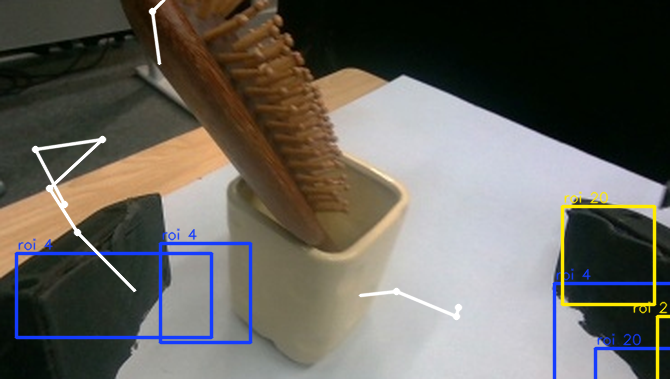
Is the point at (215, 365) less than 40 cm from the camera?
Yes

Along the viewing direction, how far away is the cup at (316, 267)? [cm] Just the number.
18.3

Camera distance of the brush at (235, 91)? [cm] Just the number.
11.9

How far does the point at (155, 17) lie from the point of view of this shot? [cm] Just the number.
10.2

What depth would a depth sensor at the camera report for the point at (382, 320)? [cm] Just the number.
28.6

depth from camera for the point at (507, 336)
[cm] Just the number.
29.2

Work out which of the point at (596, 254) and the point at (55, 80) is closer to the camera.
point at (596, 254)

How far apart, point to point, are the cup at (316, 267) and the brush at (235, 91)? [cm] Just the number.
9.5

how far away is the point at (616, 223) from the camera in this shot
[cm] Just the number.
7.5

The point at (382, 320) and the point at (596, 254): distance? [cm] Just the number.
22.5

